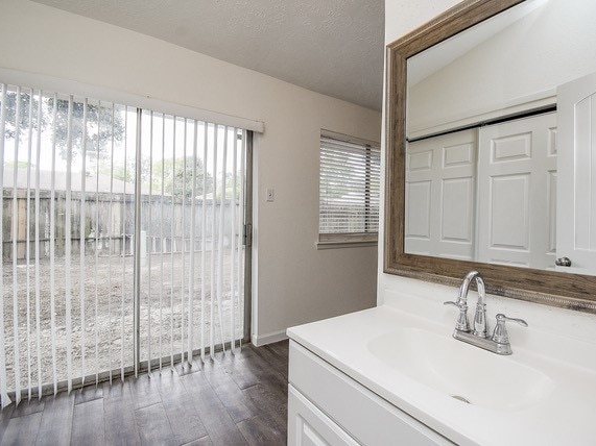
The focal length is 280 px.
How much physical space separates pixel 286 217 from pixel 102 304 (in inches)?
58.1

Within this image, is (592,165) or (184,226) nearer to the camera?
(592,165)

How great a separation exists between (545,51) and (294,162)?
6.51ft

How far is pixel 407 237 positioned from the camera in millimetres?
1135

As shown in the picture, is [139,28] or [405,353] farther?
[139,28]

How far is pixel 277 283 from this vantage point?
8.41 ft

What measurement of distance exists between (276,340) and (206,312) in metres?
0.71

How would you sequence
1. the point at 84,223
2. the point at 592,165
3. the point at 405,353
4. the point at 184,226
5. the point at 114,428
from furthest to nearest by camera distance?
the point at 184,226 > the point at 84,223 > the point at 114,428 > the point at 405,353 > the point at 592,165

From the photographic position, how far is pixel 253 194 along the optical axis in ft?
8.13

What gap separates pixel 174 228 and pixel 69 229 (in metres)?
0.58

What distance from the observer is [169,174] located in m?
2.06

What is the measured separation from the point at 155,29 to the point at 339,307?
2.77 m

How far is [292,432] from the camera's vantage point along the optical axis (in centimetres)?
93

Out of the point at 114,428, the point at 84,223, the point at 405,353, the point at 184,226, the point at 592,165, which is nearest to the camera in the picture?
the point at 592,165

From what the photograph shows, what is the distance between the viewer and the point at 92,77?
5.93ft

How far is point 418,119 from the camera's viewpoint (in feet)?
3.69

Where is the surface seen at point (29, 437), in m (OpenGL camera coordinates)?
(-1.31, -1.05, -1.46)

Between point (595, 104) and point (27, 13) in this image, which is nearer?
point (595, 104)

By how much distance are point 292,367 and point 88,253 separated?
160cm

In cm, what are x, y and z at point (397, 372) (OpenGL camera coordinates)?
(24, -36, -68)

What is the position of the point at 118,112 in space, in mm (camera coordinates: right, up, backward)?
(-1153, 717, -1887)

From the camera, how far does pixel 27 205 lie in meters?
1.67

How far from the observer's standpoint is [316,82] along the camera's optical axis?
8.34 ft
